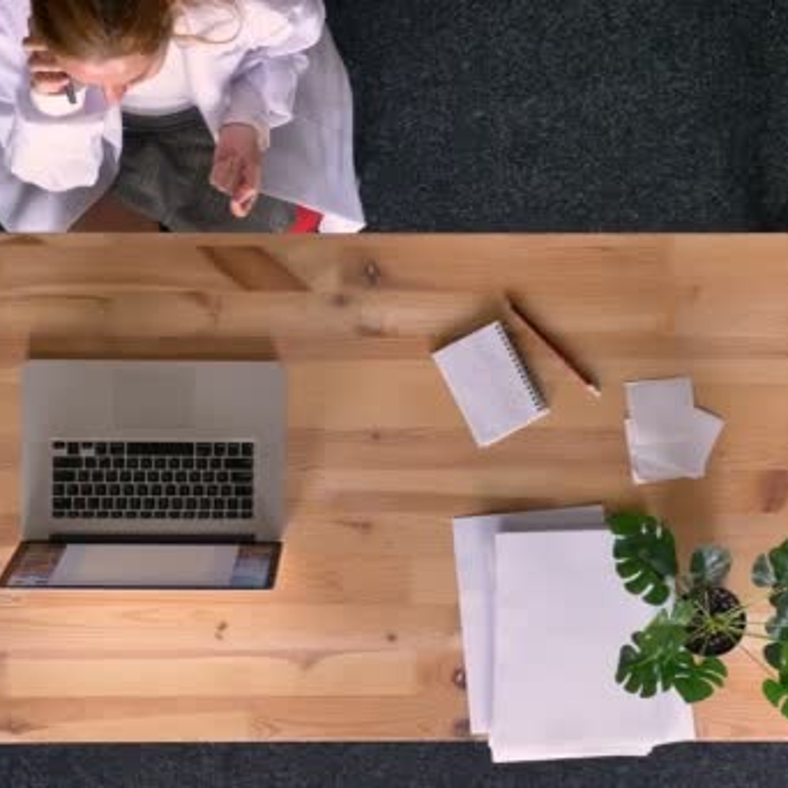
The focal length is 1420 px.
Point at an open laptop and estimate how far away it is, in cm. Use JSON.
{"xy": [150, 475], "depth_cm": 192.7}
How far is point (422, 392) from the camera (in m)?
1.97
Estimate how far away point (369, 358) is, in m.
1.97
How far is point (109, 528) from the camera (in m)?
1.93
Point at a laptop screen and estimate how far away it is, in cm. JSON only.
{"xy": [141, 565], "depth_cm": 187.3}
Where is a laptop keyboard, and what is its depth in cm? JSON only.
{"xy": [153, 480], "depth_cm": 192.6}
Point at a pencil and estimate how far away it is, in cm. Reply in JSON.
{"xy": [554, 346], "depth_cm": 196.4}
